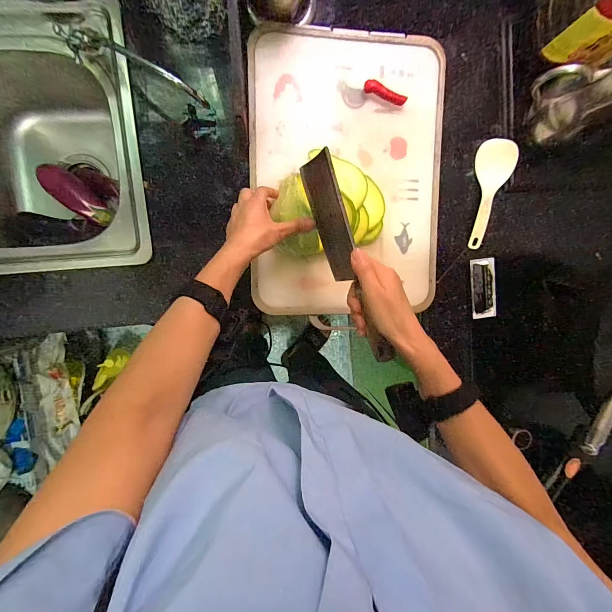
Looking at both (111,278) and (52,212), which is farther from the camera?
(52,212)

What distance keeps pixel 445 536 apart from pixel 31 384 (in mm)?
1041

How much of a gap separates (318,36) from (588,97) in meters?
0.400

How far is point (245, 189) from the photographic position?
47.0 cm

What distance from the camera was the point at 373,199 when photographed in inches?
19.88

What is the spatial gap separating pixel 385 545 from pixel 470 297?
0.507 meters

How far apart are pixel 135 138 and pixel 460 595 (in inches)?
24.50

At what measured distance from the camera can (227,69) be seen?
0.500m

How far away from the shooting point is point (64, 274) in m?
0.496

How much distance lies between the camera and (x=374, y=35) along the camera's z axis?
502 mm

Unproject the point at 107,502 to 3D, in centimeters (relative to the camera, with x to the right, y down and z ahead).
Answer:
(-11.9, 11.7, 18.9)

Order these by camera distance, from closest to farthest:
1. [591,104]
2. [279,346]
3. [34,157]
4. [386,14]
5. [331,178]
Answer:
[331,178], [591,104], [386,14], [34,157], [279,346]

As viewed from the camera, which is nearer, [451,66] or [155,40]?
[155,40]

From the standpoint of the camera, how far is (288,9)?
481mm

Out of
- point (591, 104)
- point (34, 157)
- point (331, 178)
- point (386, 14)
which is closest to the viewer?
point (331, 178)

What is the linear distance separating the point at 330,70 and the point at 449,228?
0.327 metres

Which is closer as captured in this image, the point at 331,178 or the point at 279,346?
the point at 331,178

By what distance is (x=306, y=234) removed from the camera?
476 millimetres

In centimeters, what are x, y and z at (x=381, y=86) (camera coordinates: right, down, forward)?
(11.9, -34.3, 49.7)

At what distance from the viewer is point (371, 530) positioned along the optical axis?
0.545 ft

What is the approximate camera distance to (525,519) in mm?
186

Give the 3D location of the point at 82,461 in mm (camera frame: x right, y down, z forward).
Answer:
(-147, 102, 209)

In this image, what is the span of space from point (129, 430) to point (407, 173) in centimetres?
53.0
